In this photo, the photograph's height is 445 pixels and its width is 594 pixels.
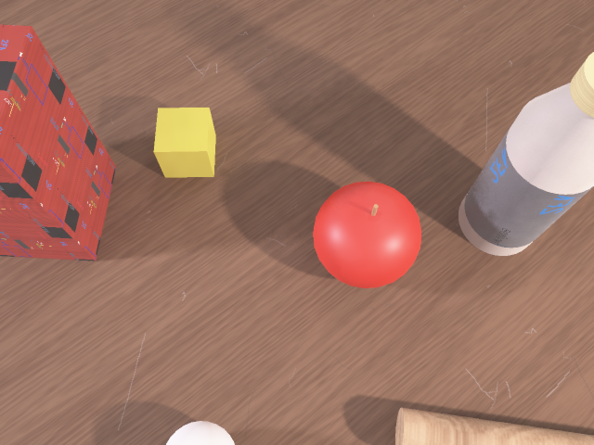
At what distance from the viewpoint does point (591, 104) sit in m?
0.23

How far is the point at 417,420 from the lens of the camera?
0.956 feet

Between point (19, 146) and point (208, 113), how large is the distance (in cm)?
13.4

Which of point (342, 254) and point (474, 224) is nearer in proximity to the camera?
point (342, 254)

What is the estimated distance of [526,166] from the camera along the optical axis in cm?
27.0

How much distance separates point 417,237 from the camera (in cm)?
31.0

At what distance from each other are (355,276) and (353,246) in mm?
20

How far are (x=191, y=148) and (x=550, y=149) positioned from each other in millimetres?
210

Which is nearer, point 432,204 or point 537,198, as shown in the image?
point 537,198

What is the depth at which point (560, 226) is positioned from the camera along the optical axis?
14.37 inches

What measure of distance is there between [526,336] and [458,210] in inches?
3.60

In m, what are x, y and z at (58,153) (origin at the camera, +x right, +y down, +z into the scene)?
(-0.129, -0.037, 0.291)

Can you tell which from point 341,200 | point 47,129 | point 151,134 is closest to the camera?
point 47,129

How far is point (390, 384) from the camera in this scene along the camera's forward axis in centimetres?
32.2

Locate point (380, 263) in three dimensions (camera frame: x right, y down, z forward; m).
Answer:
(0.047, 0.023, 0.301)

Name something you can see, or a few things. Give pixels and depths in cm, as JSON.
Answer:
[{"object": "cube", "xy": [185, 142], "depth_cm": 35.0}]

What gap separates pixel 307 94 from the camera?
408 millimetres

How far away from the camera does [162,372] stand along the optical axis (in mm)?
324
